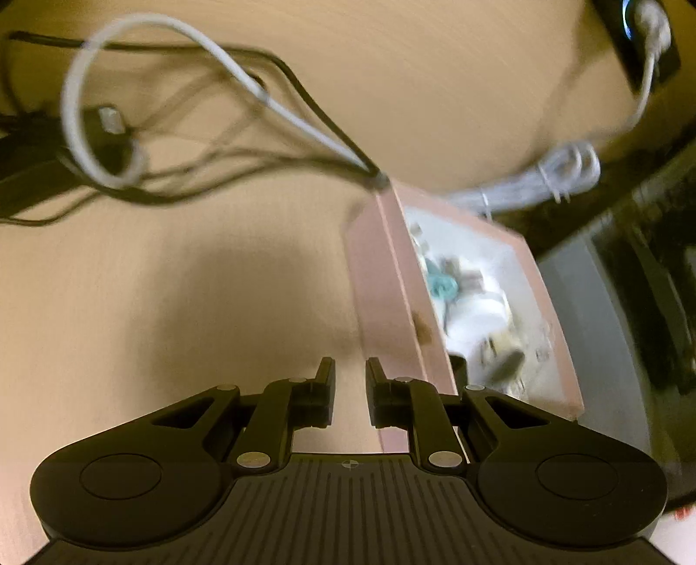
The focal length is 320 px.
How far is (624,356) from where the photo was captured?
24.3 cm

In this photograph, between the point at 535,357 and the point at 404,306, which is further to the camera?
the point at 535,357

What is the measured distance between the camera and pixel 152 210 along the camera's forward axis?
0.18 m

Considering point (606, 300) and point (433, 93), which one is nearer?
point (433, 93)

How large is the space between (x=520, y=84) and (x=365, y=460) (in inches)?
12.21

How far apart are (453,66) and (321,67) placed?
0.343 ft

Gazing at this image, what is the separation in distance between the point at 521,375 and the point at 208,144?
36.5cm

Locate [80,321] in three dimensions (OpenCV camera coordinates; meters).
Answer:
(-0.143, 0.018, 0.129)

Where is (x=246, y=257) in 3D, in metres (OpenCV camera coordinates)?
(-0.068, -0.020, 0.208)

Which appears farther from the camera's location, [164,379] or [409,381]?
[164,379]

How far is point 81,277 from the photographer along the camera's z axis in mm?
138

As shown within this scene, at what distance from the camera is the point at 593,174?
0.25 metres

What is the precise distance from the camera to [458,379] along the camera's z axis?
7.49 inches

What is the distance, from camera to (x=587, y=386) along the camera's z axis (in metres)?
0.27

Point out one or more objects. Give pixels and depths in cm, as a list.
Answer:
- pink box (383, 296): 20.7 cm

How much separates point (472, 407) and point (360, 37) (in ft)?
0.75

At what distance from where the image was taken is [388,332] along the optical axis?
199 millimetres

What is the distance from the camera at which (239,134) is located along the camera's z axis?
0.763ft
